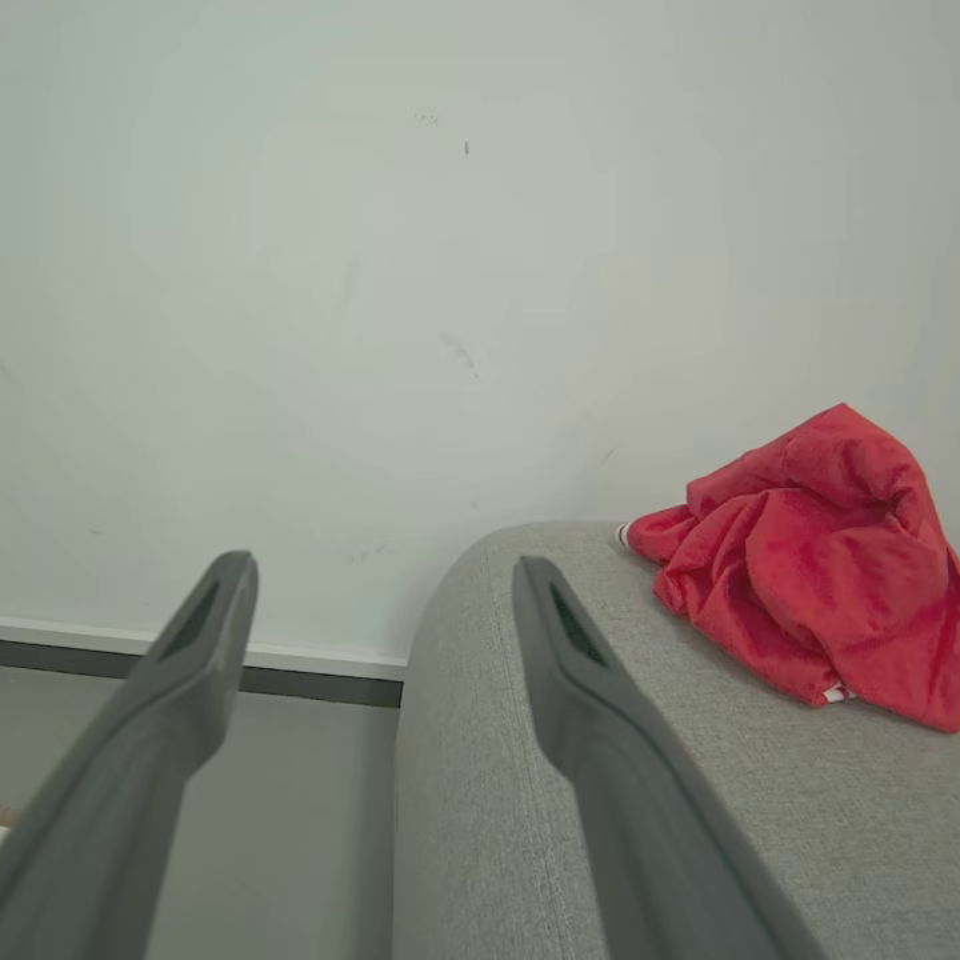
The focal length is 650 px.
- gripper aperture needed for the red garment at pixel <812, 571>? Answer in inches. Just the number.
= 4
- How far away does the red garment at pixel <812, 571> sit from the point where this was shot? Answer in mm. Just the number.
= 318
